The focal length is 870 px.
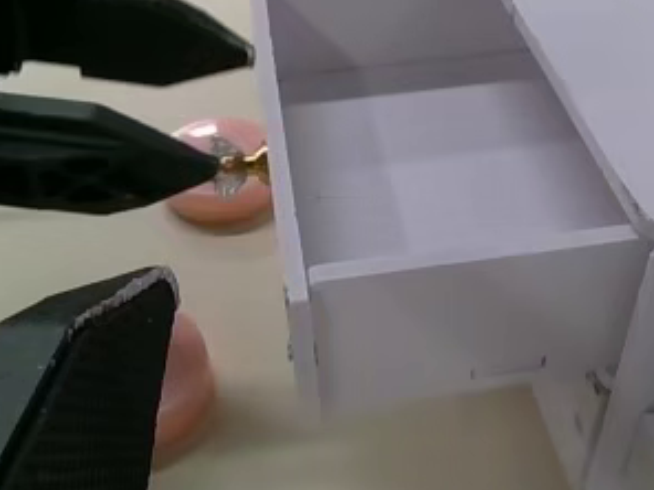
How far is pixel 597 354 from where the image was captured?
0.231 m

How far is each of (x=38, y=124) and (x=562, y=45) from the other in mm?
149

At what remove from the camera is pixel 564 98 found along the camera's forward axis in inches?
9.40

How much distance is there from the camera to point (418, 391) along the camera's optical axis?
23.0 centimetres

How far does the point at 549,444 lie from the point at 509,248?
0.127 metres

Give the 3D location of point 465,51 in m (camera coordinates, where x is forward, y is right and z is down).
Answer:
(0.327, 0.053, -0.074)

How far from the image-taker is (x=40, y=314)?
0.273ft

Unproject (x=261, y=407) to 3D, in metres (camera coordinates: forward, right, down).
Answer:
(0.319, -0.023, 0.059)

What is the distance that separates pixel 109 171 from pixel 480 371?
10.8cm

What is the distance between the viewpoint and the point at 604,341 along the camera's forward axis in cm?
22.8

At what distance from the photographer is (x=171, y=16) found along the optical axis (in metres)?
0.273

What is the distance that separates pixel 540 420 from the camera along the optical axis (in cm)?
30.7

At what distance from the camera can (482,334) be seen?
218 mm

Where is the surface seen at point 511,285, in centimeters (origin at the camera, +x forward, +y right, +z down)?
(20.7, 4.5, 1.0)

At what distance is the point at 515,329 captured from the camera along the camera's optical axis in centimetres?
21.9
